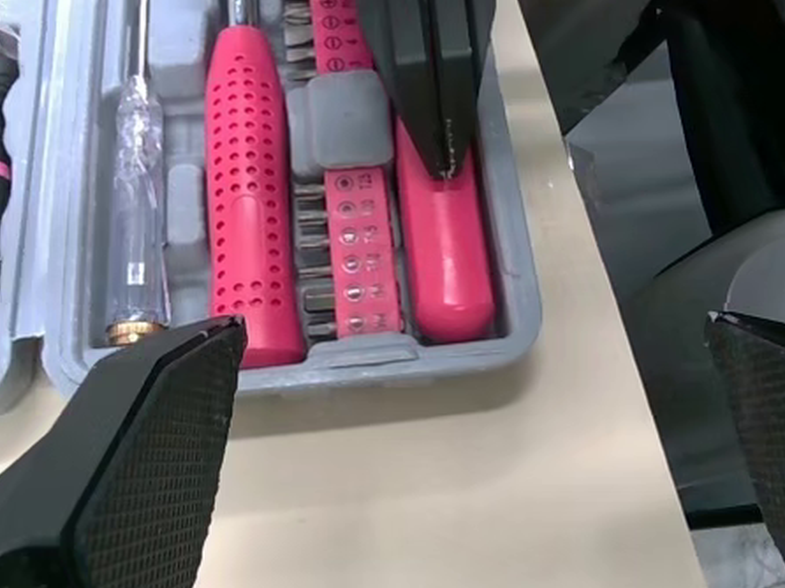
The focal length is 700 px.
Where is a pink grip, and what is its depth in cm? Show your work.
Pixel: (247, 134)
Edge pixels: (208, 200), (287, 193)
Span in pixels = √((287 − 208)² + (200 − 193)²) = 79 px
Physical span ≈ 2.0 cm
Distance from the camera = focal length × physical span ÷ span in pixels = 700 × 2.0 ÷ 79 = 17.7 cm
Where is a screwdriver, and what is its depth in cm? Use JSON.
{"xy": [138, 310], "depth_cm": 16.7}
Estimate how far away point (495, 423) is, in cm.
16.9
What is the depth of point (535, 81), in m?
0.203
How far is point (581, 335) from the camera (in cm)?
17.7
